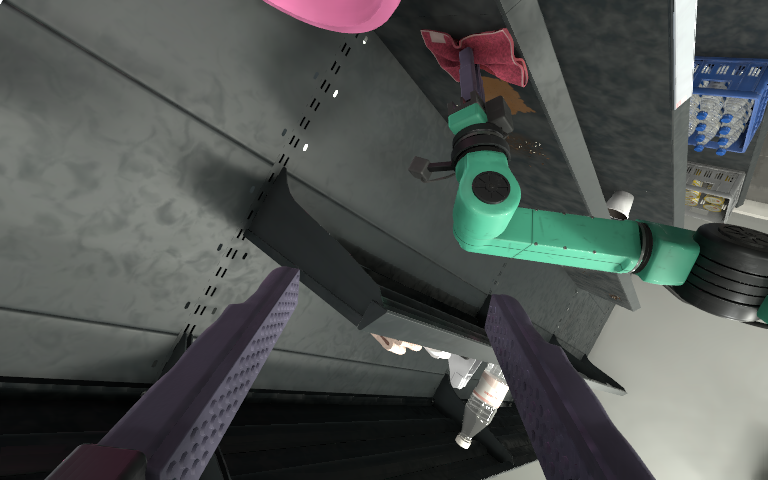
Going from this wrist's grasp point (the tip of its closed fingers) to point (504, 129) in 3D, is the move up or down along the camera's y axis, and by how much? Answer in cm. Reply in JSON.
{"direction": "up", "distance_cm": 15.9}

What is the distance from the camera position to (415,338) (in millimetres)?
486

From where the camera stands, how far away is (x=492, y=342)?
15.4 centimetres

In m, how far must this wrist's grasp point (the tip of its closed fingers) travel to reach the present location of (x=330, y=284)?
0.309

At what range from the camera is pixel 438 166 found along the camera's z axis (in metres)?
0.494

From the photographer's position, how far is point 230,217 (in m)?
0.583

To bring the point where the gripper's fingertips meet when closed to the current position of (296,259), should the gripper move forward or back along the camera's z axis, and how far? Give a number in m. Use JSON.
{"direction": "forward", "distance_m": 0.351}

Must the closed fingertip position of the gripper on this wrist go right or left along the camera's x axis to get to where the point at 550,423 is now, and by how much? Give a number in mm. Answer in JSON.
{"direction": "right", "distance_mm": 38}

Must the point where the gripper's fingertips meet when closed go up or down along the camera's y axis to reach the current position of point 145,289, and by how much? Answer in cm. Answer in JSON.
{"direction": "down", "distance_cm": 4.3}

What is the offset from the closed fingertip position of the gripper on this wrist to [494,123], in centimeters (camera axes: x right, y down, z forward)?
(12.7, -16.3, 29.5)

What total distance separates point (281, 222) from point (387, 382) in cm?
65.9

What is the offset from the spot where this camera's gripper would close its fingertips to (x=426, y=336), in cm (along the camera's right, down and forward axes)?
(5.0, 9.7, 32.7)

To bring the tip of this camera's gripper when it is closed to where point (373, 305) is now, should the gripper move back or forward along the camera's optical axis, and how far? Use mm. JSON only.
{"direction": "forward", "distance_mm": 249}

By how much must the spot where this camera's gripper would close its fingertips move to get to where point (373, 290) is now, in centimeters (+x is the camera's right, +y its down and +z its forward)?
(-1.6, 3.0, 26.0)

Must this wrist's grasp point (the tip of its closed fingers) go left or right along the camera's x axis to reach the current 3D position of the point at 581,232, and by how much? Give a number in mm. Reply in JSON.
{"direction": "right", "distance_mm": 233}

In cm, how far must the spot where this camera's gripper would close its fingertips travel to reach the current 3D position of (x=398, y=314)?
26.1

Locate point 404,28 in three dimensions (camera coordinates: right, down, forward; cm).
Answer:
(3.1, -31.6, 58.1)

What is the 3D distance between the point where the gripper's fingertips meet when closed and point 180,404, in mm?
97

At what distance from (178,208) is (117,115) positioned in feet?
0.433

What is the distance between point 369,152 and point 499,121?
0.310m
